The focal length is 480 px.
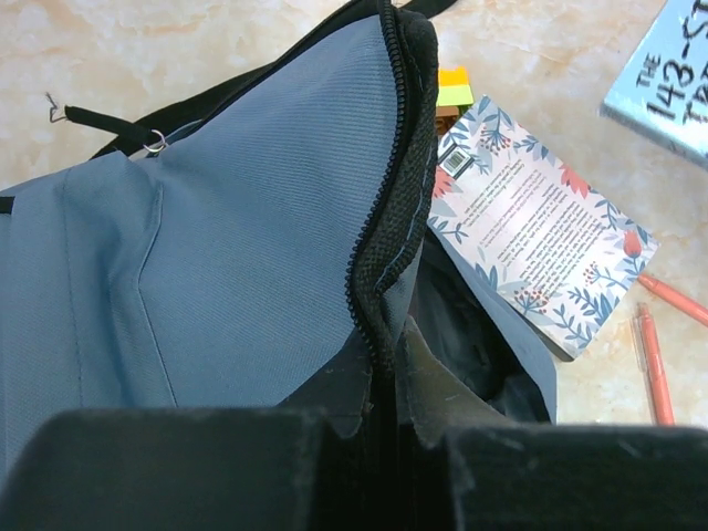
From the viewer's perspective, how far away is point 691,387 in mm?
374

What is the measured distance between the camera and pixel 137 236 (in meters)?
0.34

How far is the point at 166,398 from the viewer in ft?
1.02

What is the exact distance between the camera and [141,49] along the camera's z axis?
443 mm

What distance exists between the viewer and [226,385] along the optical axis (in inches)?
12.03

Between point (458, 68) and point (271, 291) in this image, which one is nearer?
point (271, 291)

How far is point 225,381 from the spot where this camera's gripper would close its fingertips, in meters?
0.19

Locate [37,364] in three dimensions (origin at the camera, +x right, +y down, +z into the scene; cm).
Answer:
(-19.5, 6.1, 30.7)

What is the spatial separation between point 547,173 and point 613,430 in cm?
39.8

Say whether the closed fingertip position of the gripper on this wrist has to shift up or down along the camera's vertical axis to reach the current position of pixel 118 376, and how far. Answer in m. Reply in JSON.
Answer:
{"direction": "down", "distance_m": 0.052}

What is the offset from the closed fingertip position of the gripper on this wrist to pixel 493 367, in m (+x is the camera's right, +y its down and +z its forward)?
(0.092, 0.056, 0.197)

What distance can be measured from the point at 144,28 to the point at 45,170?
158 millimetres

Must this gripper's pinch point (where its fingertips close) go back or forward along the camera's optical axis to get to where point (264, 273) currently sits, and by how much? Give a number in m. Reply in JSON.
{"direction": "forward", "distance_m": 0.146}

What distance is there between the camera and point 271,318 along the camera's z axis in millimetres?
297

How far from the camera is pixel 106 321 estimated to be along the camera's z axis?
32.5 centimetres

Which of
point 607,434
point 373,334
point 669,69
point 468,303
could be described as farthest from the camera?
point 468,303

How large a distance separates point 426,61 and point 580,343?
310 millimetres

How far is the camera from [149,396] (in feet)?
1.03

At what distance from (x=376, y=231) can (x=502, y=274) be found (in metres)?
0.29

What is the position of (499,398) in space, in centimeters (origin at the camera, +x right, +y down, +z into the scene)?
(10.5, 9.6, 33.6)

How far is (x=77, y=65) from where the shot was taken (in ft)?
1.43

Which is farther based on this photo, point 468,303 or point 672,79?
point 468,303

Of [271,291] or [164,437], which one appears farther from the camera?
[271,291]

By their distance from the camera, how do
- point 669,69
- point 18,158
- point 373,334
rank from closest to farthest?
point 373,334 → point 669,69 → point 18,158

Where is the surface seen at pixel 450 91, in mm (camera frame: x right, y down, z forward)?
(84, -150, 406)

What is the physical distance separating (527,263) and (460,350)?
0.09 metres

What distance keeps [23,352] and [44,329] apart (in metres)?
0.02
